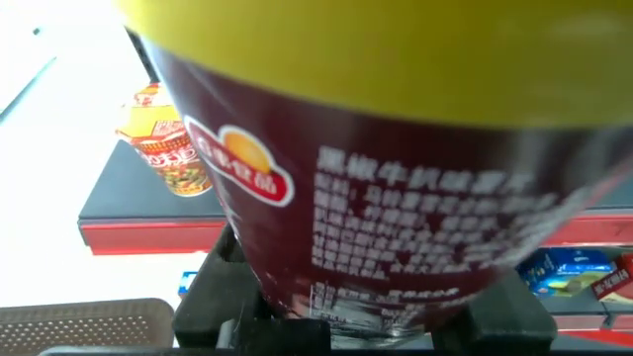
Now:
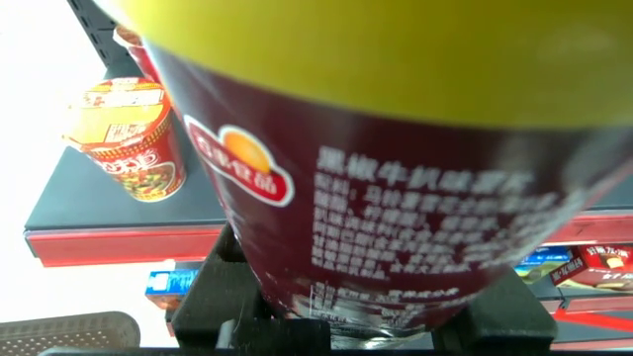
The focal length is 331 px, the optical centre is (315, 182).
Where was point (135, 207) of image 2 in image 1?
[174, 201]
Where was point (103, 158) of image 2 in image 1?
[149, 151]
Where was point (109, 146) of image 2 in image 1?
[155, 139]
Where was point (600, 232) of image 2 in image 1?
out of view
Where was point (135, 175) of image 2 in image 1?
[177, 169]
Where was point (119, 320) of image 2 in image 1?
[157, 306]
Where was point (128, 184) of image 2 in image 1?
[169, 178]
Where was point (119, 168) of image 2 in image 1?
[162, 161]
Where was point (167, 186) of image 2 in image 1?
[204, 181]
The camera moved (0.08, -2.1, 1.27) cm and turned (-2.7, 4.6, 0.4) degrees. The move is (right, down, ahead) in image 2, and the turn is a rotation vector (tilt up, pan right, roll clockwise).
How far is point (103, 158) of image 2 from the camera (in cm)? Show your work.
Same point in image 1: (149, 151)
Lens distortion: small
With the camera's turn undone = (149, 151) rotated by (2.7, -4.6, -0.4) degrees = (113, 135)
Shift in y = 135 − 158 = -23 px
Pixels from centre = 135 − 182 = -47 px
Depth = (focal length × move down − pixels from centre × move ahead) ÷ shift = (331 × (-2.1) − (-47) × 1.27) ÷ (-23) = (-695.1 − (-59.69)) ÷ (-23) = -635.41 ÷ (-23) = 27.6 cm
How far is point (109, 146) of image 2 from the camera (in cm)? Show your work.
Same point in image 1: (155, 139)
Lens distortion: small
With the camera's turn undone = (155, 139) rotated by (2.7, -4.6, -0.4) degrees = (119, 122)
Shift in y = 122 − 146 = -24 px
Pixels from centre = 122 − 182 = -60 px
Depth = (focal length × move down − pixels from centre × move ahead) ÷ shift = (331 × (-2.1) − (-60) × 1.27) ÷ (-24) = (-695.1 − (-76.2)) ÷ (-24) = -618.9 ÷ (-24) = 25.8 cm
